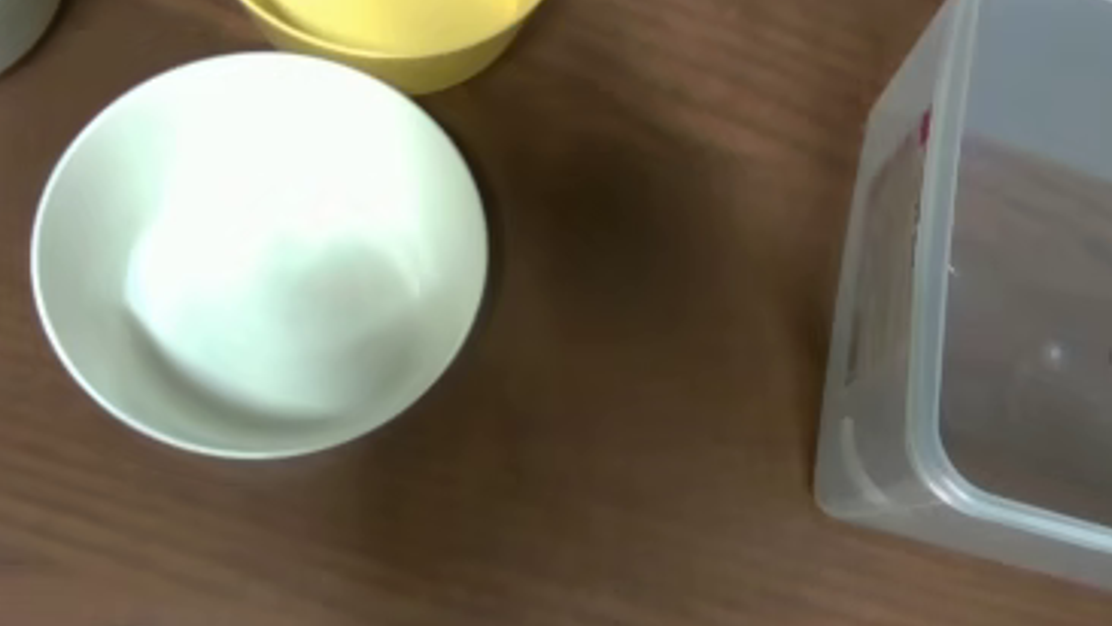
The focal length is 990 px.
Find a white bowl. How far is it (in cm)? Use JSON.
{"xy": [259, 226], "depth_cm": 31.3}
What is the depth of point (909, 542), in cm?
33.5
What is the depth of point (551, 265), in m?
0.34
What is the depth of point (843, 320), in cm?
33.5
